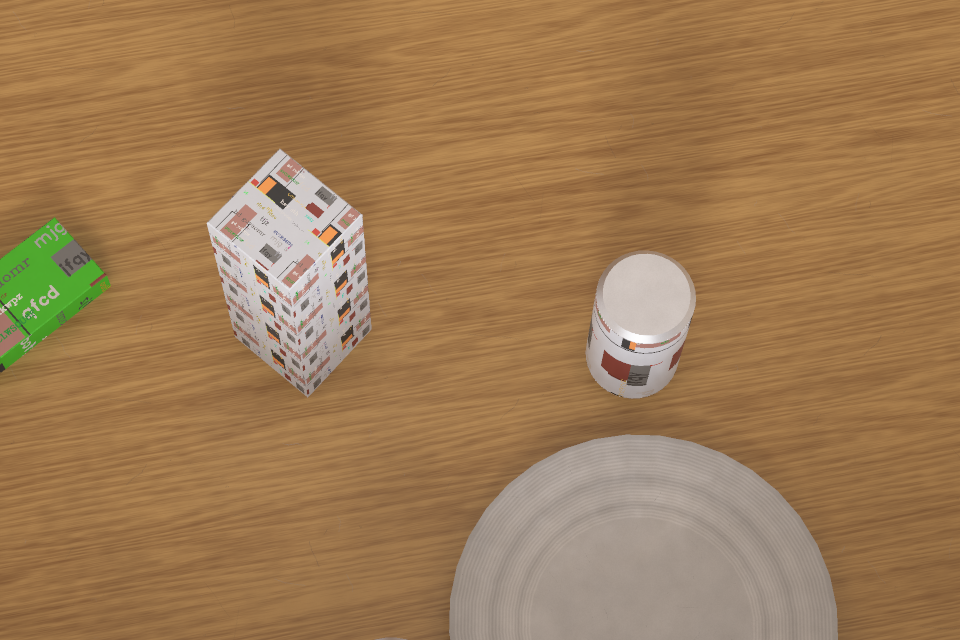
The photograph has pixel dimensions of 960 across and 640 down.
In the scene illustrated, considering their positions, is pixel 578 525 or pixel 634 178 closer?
pixel 578 525

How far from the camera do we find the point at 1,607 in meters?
1.52

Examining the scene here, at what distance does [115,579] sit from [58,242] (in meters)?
0.24

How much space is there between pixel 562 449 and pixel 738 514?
12.9 centimetres

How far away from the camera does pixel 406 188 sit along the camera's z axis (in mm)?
1631

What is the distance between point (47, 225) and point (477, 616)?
415 millimetres

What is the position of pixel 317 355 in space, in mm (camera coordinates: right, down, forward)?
(-111, 24, 1523)

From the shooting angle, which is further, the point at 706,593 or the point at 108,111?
the point at 108,111

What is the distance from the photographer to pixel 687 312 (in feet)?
4.83

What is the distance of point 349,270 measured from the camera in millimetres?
1453

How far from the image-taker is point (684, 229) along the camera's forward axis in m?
1.62

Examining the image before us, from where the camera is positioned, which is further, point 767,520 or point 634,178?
point 634,178

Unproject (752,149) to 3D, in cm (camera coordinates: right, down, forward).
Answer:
(20.1, -12.6, 164.7)

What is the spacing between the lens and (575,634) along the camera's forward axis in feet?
4.97

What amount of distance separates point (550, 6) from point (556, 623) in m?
0.47

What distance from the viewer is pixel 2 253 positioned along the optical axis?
5.274 ft

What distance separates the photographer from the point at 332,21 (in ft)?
5.50
